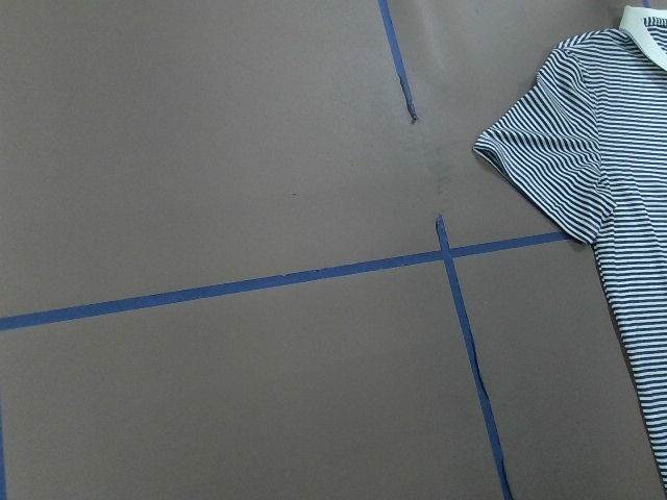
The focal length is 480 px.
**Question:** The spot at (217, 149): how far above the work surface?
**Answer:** 0.0 centimeters.

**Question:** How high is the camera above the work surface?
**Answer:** 43.2 centimeters.

